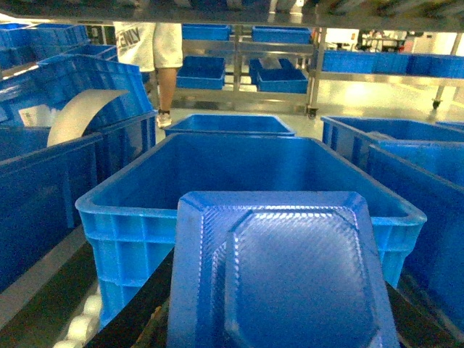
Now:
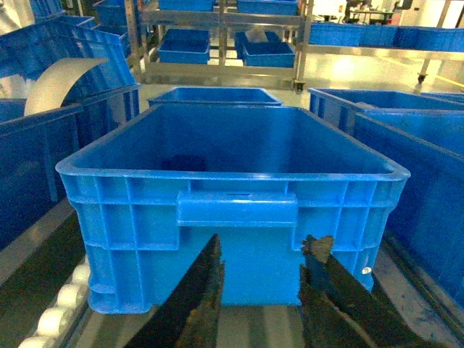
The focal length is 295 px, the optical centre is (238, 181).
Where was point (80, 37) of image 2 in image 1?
[103, 69]
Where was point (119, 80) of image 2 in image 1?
[137, 108]
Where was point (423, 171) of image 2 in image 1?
[440, 207]
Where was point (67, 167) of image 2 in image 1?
[86, 204]
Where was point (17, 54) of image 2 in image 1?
[45, 86]
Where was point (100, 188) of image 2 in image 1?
[116, 225]
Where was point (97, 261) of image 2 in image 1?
[109, 296]
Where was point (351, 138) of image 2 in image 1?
[365, 175]
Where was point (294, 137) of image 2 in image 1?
[307, 167]
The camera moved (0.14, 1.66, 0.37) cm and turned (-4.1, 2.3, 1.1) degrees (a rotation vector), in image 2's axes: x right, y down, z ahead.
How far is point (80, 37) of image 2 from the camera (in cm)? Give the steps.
In image 1: (103, 69)
Lens distortion: small
Without the rotation = (103, 69) rotated by (4.1, -2.3, -1.1) degrees = (81, 44)
Parallax in y = 44 − 37 = 7 px, too small to triangulate
Estimated depth ≈ 70.6 cm
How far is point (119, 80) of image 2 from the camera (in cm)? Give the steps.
In image 1: (137, 108)
Lens distortion: small
Without the rotation = (137, 108) rotated by (4.1, -2.3, -1.1) degrees = (120, 86)
Parallax in y = 86 − 80 = 6 px, too small to triangulate
Estimated depth ≈ 86.4 cm
